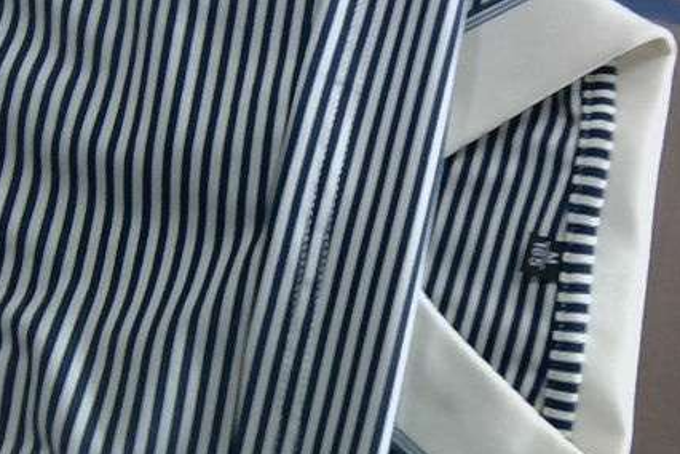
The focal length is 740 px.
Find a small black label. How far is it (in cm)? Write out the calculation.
Position in the image: (543, 258)
Opposite edges: (539, 276), (548, 239)
Size in the image = sqrt((548 - 539)^2 + (276 - 239)^2) = 38 px
True size ≈ 1.3 cm
Depth = focal length * true size / size in the image = 740 * 1.3 / 38 = 25.3 cm
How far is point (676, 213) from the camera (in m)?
0.254
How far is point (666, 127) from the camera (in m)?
0.258
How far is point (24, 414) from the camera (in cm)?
22.1
